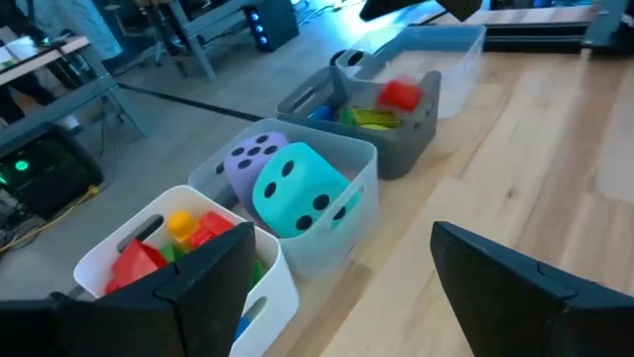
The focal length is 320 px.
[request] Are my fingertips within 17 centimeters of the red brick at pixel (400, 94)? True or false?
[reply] false
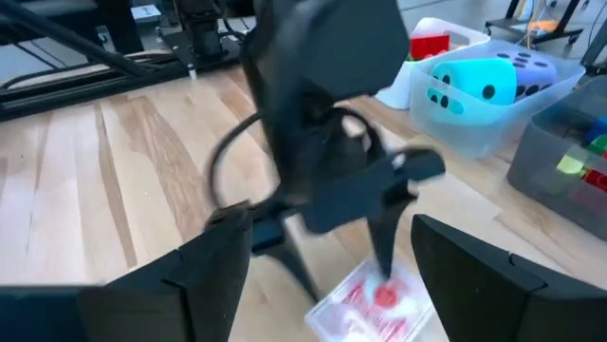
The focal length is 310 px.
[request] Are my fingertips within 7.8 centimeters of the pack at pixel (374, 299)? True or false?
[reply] false
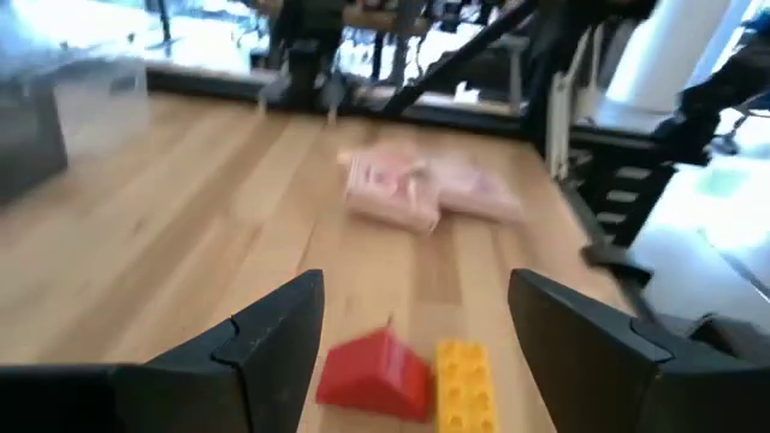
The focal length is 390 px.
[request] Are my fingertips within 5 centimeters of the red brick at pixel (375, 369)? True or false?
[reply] false
